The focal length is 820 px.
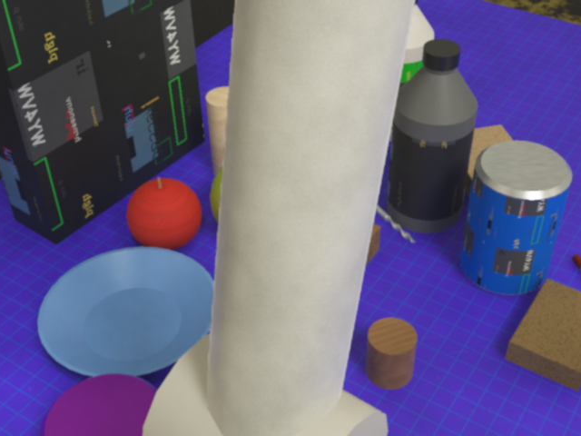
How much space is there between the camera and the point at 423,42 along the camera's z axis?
78.4cm

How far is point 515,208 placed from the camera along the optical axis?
61.5cm

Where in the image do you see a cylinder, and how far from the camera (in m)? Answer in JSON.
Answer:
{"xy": [390, 352], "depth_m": 0.583}

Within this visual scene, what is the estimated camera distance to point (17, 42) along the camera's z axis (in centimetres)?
61.7

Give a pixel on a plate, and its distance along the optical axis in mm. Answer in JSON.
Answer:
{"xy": [126, 312], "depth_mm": 667}

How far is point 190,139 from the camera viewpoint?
2.729 ft

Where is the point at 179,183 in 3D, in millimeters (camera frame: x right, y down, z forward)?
(-96, -29, 710)

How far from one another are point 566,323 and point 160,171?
41.0 cm

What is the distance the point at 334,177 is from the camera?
31.1 cm

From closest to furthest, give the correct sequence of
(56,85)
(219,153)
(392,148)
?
(56,85) < (392,148) < (219,153)

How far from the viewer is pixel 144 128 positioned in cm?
77.0

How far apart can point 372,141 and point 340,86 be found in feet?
0.10

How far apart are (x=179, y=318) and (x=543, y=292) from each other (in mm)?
292

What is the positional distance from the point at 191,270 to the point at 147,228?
0.171ft

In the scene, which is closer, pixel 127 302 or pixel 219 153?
pixel 127 302

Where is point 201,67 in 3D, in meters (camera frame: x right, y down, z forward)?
(-0.106, -0.178, 0.970)

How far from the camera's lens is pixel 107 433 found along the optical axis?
542 millimetres

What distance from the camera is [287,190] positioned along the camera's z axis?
31.3 cm
